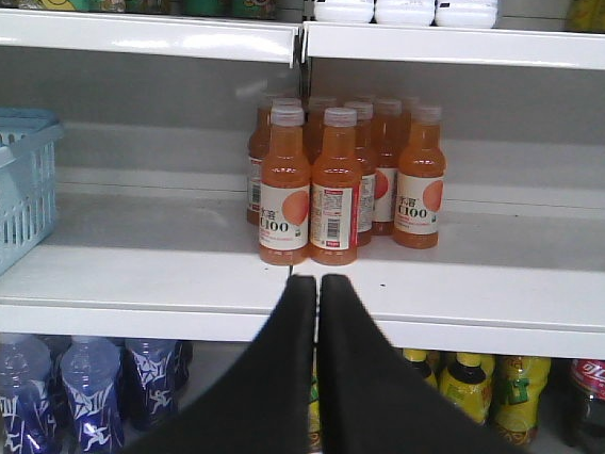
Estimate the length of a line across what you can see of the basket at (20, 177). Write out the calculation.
Physical size ≈ 19.9 cm
Edges: (20, 109), (20, 257)
Size in the image = 257 - 109 = 148 px
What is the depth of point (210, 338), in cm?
56.7
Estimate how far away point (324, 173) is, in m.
0.645
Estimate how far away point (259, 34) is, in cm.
47.5
